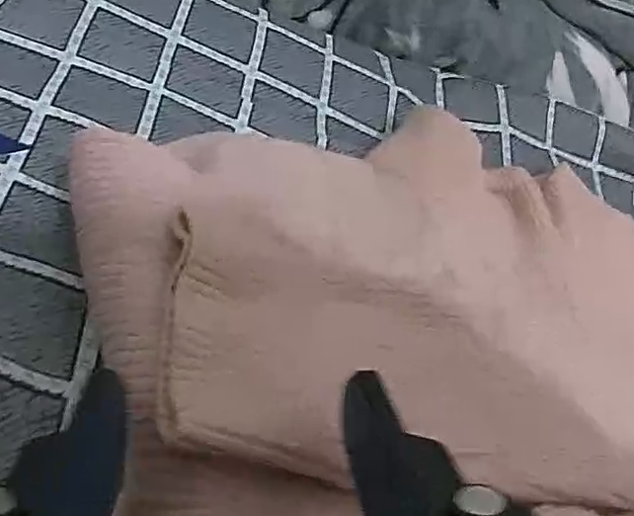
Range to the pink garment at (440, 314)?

Approx. 178mm.

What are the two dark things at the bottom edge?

Gripper fingers

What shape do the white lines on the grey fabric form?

Diamonds or tilted squares

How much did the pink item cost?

I can't tell its price from the photo.

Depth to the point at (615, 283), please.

Approx. 294mm.

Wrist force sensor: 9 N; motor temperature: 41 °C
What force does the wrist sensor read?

The wrist force sensor reads 9 N.

